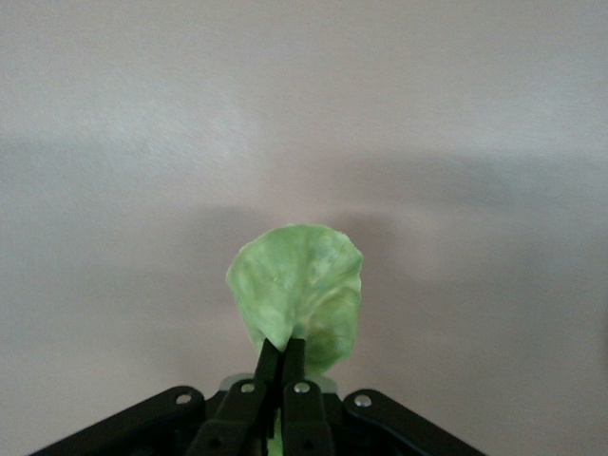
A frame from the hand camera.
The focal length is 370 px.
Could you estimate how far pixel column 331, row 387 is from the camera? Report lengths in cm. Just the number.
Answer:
20.6
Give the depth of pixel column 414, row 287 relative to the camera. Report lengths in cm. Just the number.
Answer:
24.8
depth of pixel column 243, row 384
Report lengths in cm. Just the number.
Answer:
11.9
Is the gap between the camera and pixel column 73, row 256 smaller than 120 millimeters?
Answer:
Nope.
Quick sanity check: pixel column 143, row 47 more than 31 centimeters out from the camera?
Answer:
Nope.
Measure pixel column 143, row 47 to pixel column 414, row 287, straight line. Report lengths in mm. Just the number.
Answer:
228
